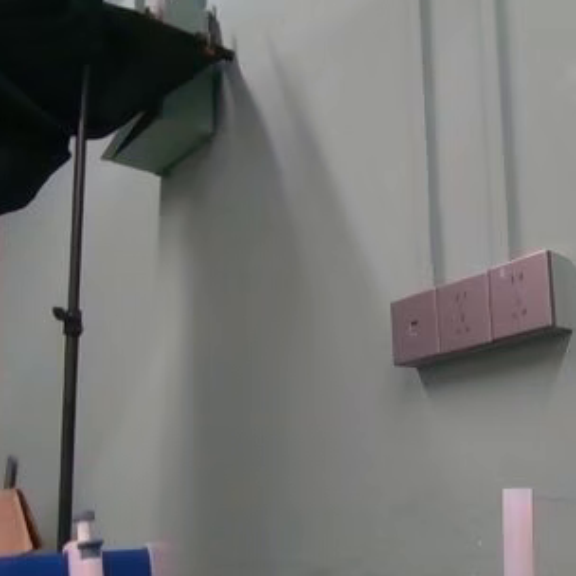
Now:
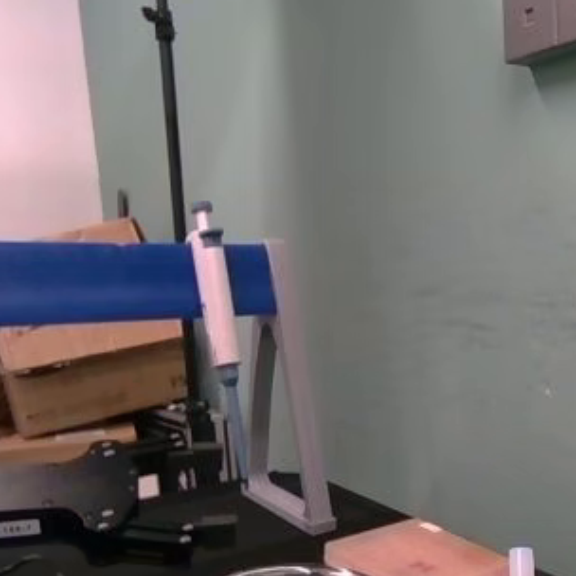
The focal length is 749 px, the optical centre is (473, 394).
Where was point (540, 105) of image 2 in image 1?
[427, 403]
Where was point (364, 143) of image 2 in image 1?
[262, 426]
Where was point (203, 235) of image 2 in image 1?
[82, 546]
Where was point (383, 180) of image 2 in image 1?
[279, 463]
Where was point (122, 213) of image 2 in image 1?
[8, 481]
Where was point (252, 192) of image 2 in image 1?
[148, 467]
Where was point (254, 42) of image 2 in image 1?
[163, 330]
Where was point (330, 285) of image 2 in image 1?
[221, 563]
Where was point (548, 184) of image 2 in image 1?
[435, 474]
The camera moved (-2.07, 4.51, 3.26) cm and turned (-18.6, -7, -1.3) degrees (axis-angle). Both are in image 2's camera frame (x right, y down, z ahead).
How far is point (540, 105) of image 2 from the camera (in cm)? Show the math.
Same point in image 1: (427, 403)
Lens distortion: small
Corrected for the turn = (427, 403) rotated by (18.6, 7, 1.3) degrees = (522, 152)
Disparity in y = 152 - 105 = 47 px
Pixels from centre = 152 - 394 = -242 px
Depth = (focal length * move down - pixels from centre * move ahead) / disparity = (749 * 4.51 - (-242) * 3.26) / 47 = (3377.99 - (-788.92)) / 47 = 4166.91 / 47 = 88.7 cm
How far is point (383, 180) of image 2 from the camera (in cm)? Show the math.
Same point in image 1: (279, 463)
Lens distortion: small
Corrected for the turn = (279, 463) rotated by (18.6, 7, 1.3) degrees = (373, 214)
Disparity in y = 214 - 180 = 34 px
Pixels from centre = 214 - 394 = -180 px
Depth = (focal length * move down - pixels from centre * move ahead) / disparity = (749 * 4.51 - (-180) * 3.26) / 34 = (3377.99 - (-586.8)) / 34 = 3964.79 / 34 = 116.6 cm
